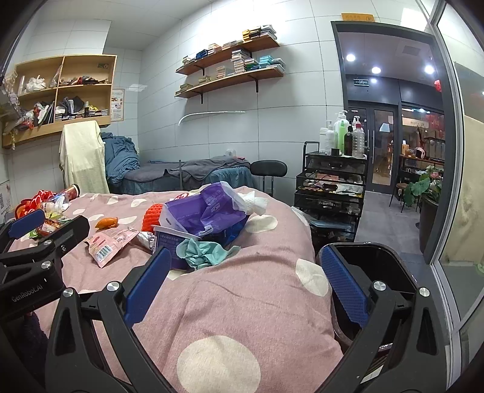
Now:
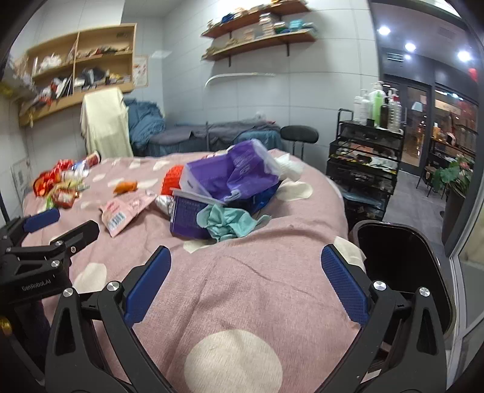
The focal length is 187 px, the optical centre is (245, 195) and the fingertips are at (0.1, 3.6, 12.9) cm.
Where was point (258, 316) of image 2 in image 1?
[233, 324]
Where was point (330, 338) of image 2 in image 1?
[299, 340]
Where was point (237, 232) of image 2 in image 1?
[211, 261]
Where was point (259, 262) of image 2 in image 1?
[231, 284]
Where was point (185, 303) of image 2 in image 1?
[173, 316]
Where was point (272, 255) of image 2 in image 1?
[242, 278]
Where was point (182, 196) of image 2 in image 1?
[163, 231]
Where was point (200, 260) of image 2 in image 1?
[181, 284]
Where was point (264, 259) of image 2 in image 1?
[235, 281]
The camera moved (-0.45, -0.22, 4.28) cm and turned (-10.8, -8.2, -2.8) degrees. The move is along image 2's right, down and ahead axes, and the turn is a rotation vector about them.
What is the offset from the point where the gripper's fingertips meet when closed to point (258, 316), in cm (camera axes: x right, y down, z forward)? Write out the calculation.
In image 1: (233, 324)
Lens distortion: too large to triangulate
Depth by eye ≈ 12.5 cm
Right of the camera ≈ 1.0 cm
Down from the camera ≈ 9.6 cm
From the fingertips = (right, down, depth) − fingertips = (1.0, 9.6, 12.5) − (0.1, 3.6, 12.9) = (0.9, 6.0, -0.4) cm
Would closing now pinch that exact spot? no
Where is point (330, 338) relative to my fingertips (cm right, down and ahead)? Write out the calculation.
In image 1: (299, 340)
Lens distortion: too large to triangulate
Depth by eye ≈ 11.1 cm
Right of the camera ≈ 7.2 cm
Down from the camera ≈ 12.2 cm
From the fingertips = (right, down, depth) − fingertips = (7.2, 12.2, 11.1) − (0.1, 3.6, 12.9) = (7.1, 8.6, -1.8) cm
Would closing now pinch that exact spot? no
